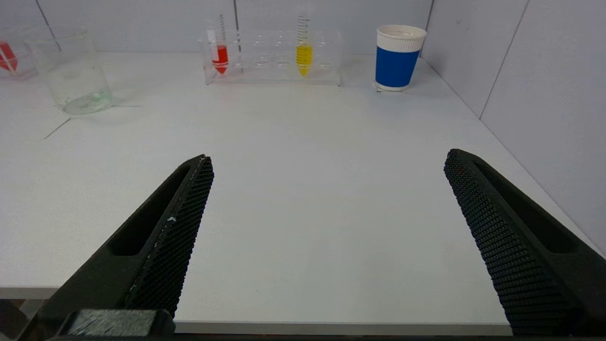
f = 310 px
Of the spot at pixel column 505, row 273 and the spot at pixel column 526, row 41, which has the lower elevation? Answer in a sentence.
The spot at pixel column 526, row 41 is lower.
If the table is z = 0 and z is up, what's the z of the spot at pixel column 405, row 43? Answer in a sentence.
Its height is 8.2cm.
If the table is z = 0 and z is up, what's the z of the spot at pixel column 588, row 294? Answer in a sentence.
Its height is 15.8cm.
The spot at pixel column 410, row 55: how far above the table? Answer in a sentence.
It's 6.3cm up.
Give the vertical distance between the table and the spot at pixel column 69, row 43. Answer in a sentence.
It's 9.8cm up.
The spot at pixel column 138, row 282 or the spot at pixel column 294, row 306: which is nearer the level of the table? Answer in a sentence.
The spot at pixel column 294, row 306 is lower.
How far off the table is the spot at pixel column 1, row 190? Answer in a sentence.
Its height is 0.0cm.
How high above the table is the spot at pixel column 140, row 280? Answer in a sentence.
Its height is 15.4cm.
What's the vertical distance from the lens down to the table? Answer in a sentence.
It's 21.7cm up.
